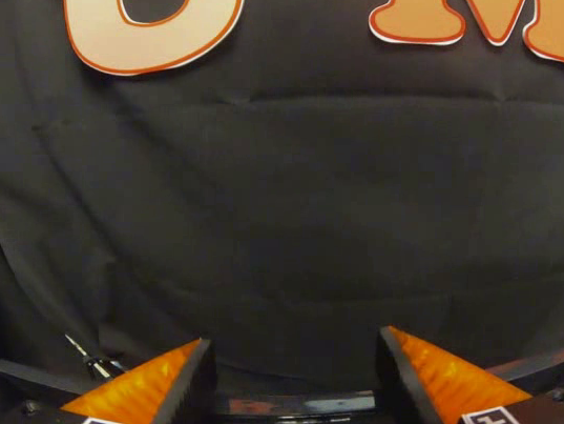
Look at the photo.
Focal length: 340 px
Tell me how far into the scene the black cloth wall at (294,218) sits, measured from the camera.

47.1 centimetres

From the camera, how far is the point at (148,269)?

57.0 centimetres

Using depth, how far is the thin metal rod at (88,360) from the black cloth wall at (294,218)?

71.9 centimetres

How far is the point at (366,302) located from the point at (230,13)?

53.1 centimetres

Compute the depth of the point at (366,302) in camera coordinates.

54.1 centimetres

Distance of the thin metal rod at (88,360) from the lens?

69.4 centimetres

